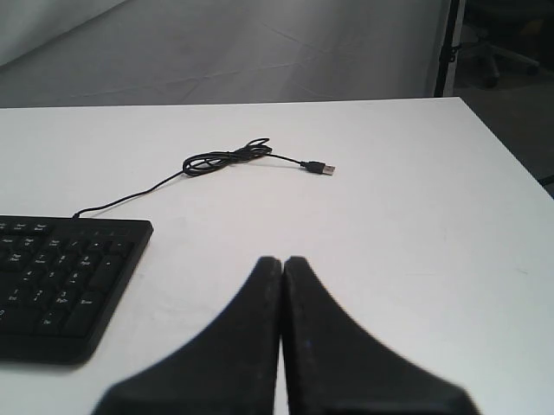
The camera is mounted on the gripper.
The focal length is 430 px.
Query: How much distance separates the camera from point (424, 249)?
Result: 0.389 m
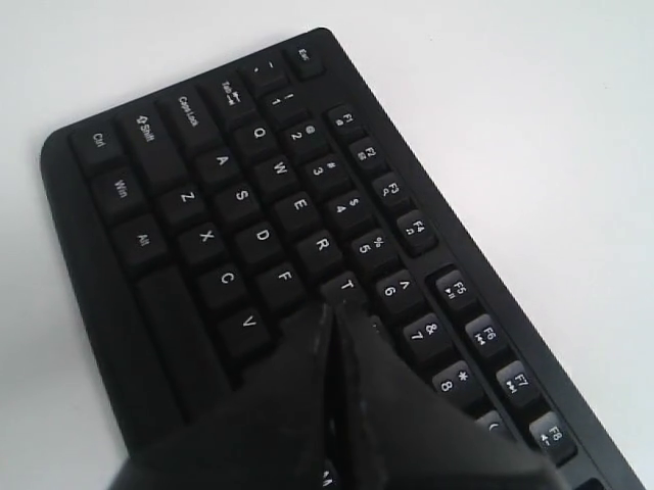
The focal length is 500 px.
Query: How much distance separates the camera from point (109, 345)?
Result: 0.182 m
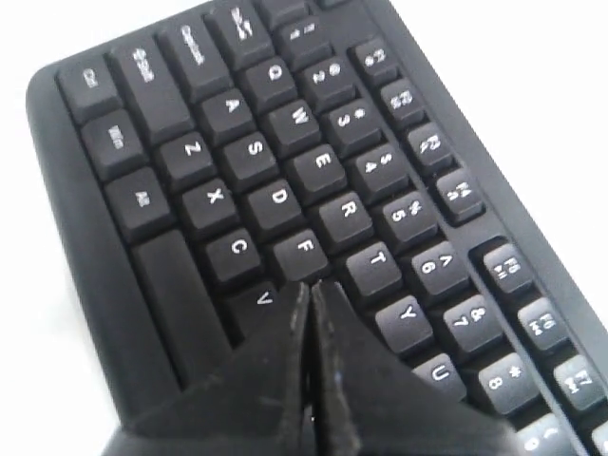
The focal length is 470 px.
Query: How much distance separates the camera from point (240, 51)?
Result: 0.169 m
